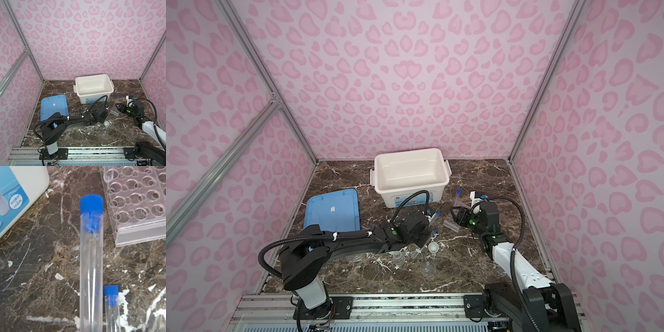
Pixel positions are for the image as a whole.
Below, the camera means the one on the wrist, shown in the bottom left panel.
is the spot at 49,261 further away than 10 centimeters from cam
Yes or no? yes
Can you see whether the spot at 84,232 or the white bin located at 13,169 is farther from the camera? The white bin located at 13,169 is farther.
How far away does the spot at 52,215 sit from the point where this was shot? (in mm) Somewhere near 214 millimeters.
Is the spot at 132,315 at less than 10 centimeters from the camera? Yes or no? no
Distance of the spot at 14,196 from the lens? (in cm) Looks like 18.1 centimeters.
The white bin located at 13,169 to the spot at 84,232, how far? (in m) Best guess: 0.119 meters.
